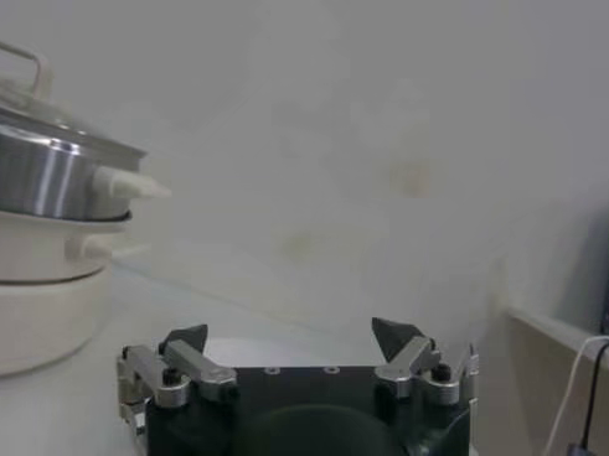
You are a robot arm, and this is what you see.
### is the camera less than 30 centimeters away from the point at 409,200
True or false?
false

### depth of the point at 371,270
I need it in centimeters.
76.7 centimeters

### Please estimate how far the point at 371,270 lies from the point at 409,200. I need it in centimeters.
14.6 centimeters

